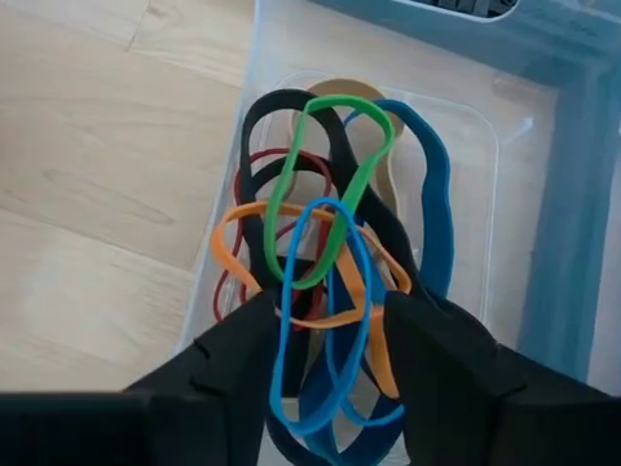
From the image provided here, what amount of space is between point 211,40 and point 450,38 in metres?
0.12

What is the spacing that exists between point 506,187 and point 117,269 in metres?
0.19

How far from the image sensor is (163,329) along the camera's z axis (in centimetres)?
17.6

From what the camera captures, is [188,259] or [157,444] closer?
[157,444]

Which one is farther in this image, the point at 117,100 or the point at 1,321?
the point at 117,100

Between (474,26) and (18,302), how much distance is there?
0.25 m

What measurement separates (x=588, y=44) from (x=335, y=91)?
129mm

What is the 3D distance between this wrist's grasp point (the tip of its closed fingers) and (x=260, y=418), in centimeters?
3.4

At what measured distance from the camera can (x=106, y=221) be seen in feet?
0.60

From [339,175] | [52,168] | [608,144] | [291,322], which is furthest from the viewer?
[608,144]

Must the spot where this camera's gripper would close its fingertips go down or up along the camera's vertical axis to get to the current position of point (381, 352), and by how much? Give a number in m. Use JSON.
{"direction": "down", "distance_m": 0.021}

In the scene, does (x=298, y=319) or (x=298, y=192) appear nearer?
(x=298, y=319)

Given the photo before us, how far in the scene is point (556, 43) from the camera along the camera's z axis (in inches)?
8.51

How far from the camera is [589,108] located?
214mm

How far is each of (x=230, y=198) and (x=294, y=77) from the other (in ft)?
0.24

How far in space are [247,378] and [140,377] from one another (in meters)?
0.12

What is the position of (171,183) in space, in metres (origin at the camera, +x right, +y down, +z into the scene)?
(-0.065, -0.023, 0.191)

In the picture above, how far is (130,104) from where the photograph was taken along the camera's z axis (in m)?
0.20

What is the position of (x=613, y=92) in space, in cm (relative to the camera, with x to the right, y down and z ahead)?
(14.9, -6.9, 21.3)

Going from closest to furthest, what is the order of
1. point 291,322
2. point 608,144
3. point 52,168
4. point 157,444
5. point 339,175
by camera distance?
point 157,444 → point 291,322 → point 339,175 → point 52,168 → point 608,144

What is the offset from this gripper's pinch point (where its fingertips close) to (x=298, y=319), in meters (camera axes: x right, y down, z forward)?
(-0.009, 0.010, 0.032)

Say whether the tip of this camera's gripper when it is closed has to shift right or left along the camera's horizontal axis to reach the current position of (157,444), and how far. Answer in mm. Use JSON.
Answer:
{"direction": "left", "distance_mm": 18}

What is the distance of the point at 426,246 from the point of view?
7.44 inches

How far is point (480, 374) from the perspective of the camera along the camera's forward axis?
65 millimetres

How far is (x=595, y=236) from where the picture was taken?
19.5 centimetres

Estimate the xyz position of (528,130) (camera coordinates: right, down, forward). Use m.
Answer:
(0.114, -0.054, 0.225)

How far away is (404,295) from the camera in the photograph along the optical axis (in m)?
0.10
